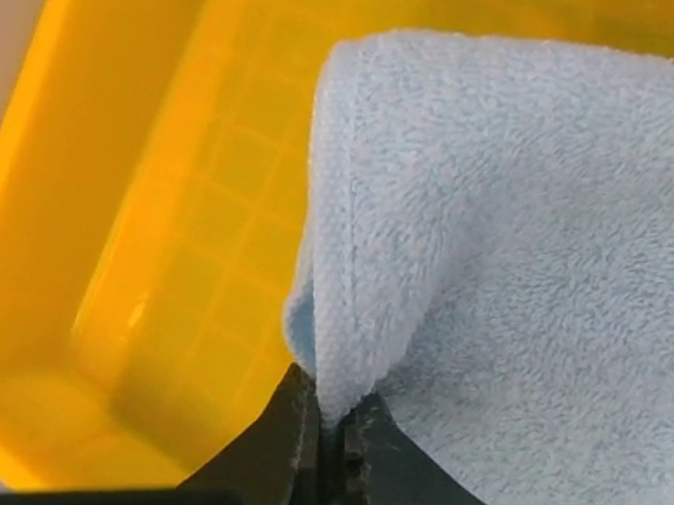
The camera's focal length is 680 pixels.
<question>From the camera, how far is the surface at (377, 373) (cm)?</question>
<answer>Close to 12 cm.</answer>
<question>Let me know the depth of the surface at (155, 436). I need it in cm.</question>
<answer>Somewhere near 29 cm.</answer>
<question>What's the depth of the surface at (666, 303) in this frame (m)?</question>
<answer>Looks like 0.16 m.</answer>
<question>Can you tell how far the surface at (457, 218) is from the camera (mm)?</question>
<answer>The surface at (457, 218) sits about 141 mm away.</answer>
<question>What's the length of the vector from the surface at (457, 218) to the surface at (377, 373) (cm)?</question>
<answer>About 4 cm apart.</answer>
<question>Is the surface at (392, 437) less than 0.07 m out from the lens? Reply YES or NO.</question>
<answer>NO.</answer>
